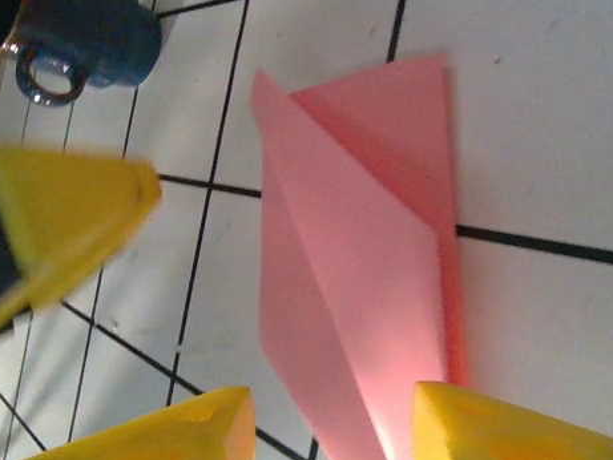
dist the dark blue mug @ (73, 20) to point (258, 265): 6.6 in
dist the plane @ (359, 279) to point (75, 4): 8.5 in
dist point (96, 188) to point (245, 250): 4.2 in
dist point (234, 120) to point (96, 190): 5.1 in
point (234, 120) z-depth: 10.4 in
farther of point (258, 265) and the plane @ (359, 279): point (258, 265)
